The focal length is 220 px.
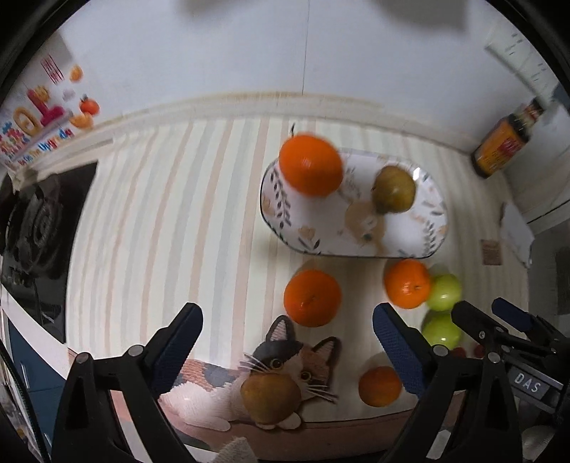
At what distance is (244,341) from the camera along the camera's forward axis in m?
0.26

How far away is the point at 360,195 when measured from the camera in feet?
1.00

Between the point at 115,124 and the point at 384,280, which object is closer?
the point at 384,280

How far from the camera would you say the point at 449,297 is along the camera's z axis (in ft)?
0.74

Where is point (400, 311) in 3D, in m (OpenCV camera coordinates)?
(0.160, 0.098, 0.265)

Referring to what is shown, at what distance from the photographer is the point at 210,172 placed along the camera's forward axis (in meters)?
0.32

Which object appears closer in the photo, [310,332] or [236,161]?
[310,332]

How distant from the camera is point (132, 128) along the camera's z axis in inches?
13.58

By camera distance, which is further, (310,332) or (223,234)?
(223,234)

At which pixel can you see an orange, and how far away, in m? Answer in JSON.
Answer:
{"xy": [310, 163], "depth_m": 0.239}

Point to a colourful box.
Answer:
(39, 118)

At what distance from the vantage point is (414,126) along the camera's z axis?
1.082 ft

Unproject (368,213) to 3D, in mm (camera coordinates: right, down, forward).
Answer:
(118, -40, 296)

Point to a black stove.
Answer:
(39, 228)

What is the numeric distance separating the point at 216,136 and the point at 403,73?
34.1cm

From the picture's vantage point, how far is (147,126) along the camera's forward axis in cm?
35.1

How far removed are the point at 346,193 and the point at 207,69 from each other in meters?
0.30

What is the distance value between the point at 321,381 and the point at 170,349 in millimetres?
238

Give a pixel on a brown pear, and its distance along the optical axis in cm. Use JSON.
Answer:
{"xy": [393, 190], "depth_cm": 24.5}

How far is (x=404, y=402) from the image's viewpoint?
225 millimetres

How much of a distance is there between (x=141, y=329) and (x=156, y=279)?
0.275 ft

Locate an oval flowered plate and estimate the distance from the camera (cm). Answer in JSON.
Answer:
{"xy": [409, 234], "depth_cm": 28.6}
